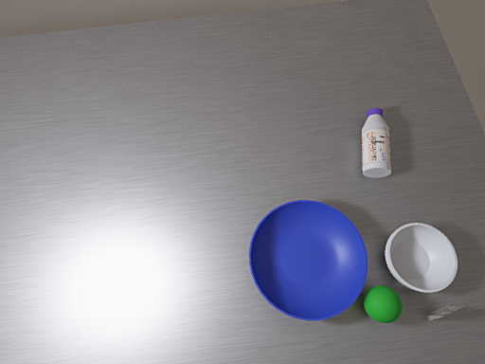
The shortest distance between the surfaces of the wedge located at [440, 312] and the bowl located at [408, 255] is 0.03 m.
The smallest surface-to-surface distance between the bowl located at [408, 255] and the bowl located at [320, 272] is 0.03 m.
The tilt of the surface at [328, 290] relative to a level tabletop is 33°.
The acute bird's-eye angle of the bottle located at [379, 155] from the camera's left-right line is 84°.
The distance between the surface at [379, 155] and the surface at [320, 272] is 0.23 m.
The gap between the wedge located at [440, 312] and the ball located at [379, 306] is 0.05 m.
